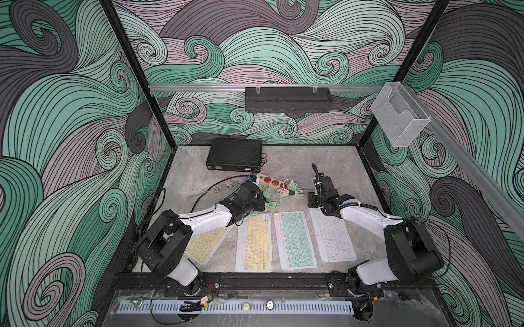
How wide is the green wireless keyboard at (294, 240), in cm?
14.8
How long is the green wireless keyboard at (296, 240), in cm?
24.3
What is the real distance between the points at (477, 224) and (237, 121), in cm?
106.3
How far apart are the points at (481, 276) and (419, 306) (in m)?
0.222
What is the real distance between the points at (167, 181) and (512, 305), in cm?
131.9
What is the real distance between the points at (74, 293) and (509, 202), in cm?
126.6
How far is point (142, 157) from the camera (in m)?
0.963
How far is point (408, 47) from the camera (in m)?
0.840
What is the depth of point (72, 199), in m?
0.603
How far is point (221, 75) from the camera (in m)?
0.947
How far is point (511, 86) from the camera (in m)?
0.534
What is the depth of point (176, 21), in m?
0.780
